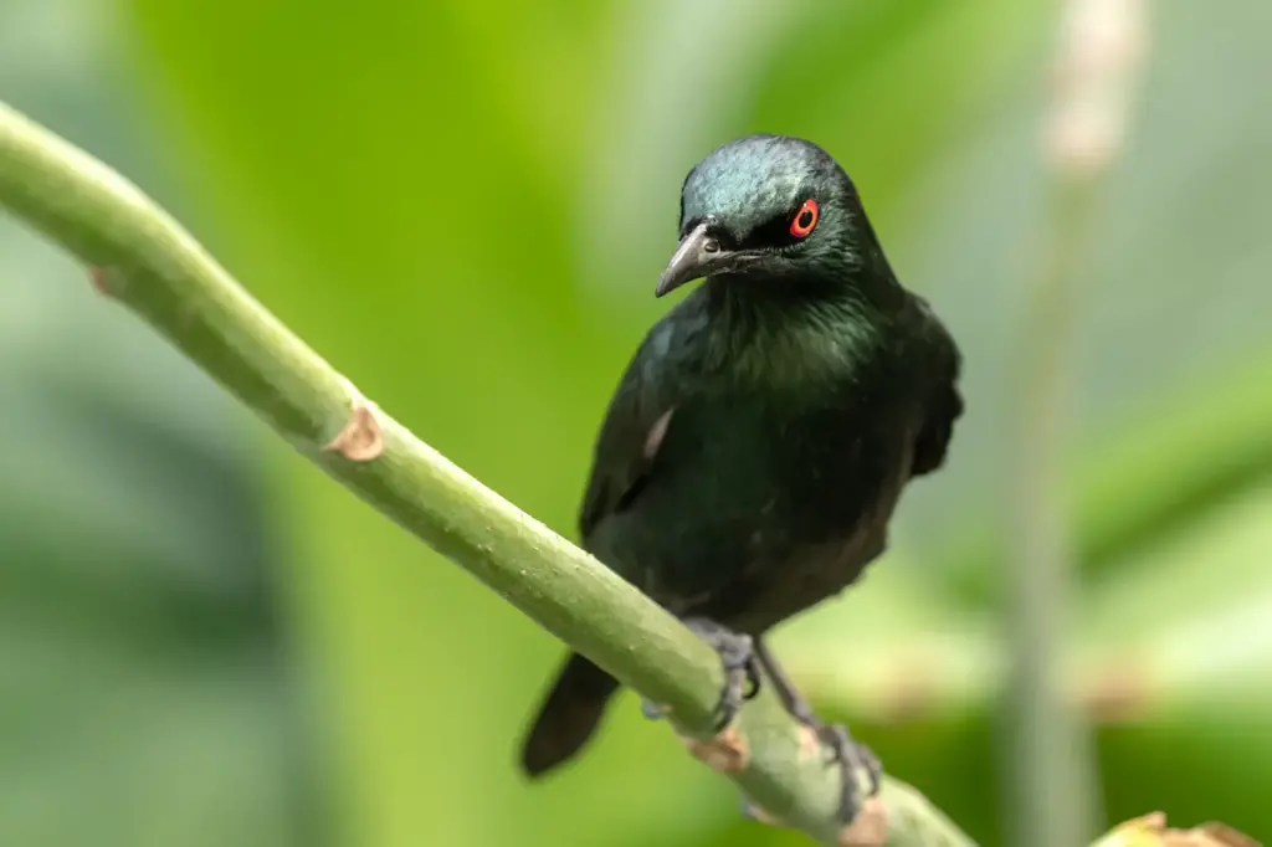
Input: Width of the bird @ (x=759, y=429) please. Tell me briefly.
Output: For the bird @ (x=759, y=429), the width is 0.070 metres.
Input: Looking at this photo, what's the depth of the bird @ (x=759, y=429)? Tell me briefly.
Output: The bird @ (x=759, y=429) sits 0.471 metres from the camera.
